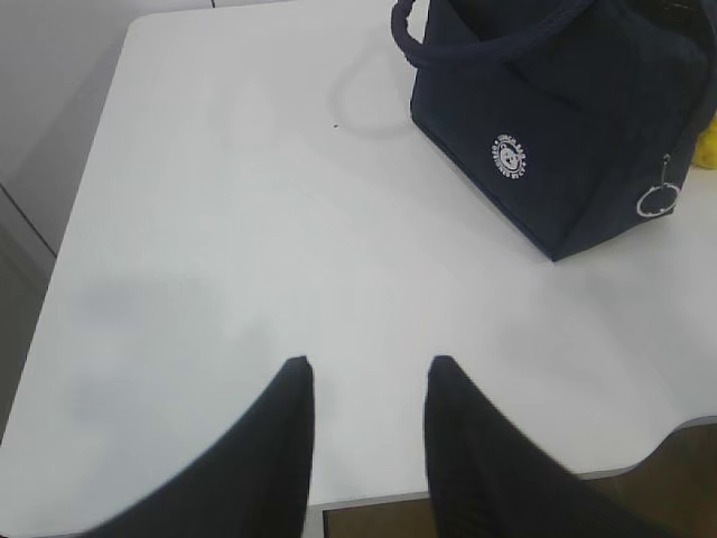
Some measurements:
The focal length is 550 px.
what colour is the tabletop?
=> the tabletop is white.
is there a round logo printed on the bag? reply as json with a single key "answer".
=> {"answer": "yes"}
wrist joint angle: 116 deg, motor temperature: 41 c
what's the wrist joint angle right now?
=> the wrist joint angle is 116 degrees.
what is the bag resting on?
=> the bag is resting on a table.
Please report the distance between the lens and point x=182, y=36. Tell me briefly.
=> Around 64.0 centimeters.
